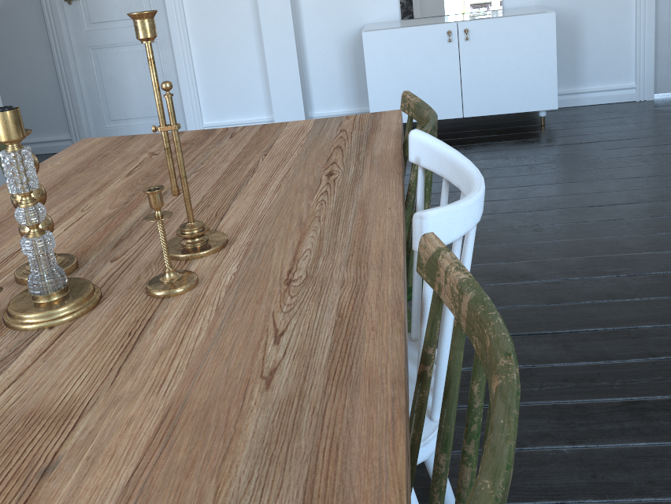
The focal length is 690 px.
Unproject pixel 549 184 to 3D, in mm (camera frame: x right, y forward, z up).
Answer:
(1063, 3421, 336)

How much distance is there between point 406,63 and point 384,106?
31cm

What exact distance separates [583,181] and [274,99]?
2.32m

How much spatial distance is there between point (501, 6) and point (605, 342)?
317 centimetres

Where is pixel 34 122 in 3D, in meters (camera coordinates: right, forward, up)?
(-2.32, 5.28, 0.99)

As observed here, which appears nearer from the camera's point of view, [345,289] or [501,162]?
[345,289]

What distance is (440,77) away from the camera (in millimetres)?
4326

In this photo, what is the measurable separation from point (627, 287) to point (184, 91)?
364cm

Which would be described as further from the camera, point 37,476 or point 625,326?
point 625,326

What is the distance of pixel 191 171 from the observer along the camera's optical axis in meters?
1.70

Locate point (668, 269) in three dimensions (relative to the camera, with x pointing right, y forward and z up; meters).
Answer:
(1.17, 2.46, -0.06)

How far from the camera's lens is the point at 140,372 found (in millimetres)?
868

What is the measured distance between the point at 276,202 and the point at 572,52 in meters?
3.98

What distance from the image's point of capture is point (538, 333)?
220 centimetres

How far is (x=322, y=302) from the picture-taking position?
38.3 inches

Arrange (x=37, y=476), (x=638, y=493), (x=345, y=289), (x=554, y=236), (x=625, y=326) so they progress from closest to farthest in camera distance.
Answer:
(x=37, y=476) → (x=345, y=289) → (x=638, y=493) → (x=625, y=326) → (x=554, y=236)

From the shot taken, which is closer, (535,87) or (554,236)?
(554,236)

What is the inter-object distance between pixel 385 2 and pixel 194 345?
4244 millimetres

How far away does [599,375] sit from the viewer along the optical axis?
77.1 inches

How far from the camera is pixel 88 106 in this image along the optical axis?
5247 millimetres

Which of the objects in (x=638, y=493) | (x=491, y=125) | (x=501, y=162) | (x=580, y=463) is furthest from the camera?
(x=491, y=125)

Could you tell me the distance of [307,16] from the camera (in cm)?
478

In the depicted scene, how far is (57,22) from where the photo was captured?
493 cm
